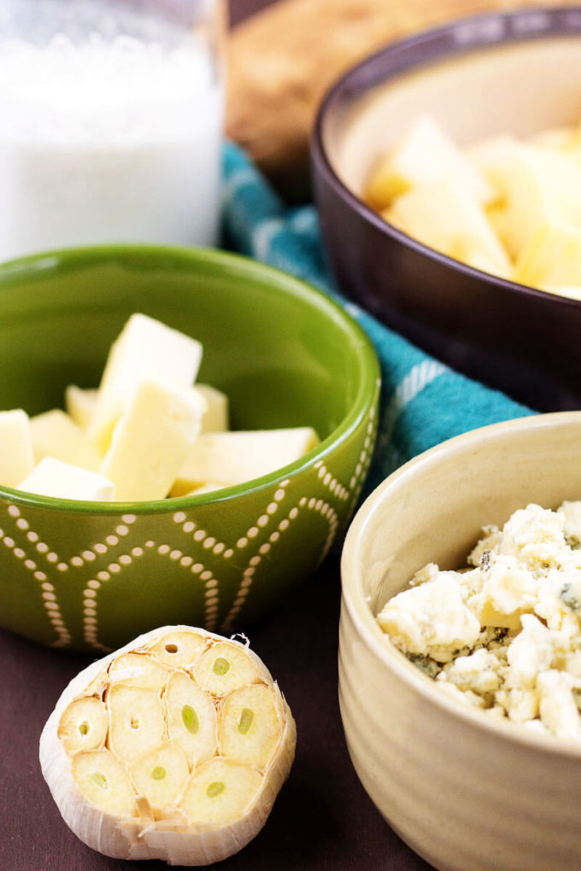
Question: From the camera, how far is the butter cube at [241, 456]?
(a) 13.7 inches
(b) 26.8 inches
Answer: a

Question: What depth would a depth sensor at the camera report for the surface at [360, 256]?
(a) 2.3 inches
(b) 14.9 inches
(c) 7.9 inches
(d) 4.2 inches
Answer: b

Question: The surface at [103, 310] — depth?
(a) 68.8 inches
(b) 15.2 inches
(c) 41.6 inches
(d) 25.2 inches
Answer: b

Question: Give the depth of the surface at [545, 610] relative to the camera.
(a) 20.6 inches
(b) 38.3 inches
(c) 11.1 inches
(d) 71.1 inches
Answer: c

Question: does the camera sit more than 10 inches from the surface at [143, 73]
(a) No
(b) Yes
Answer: b

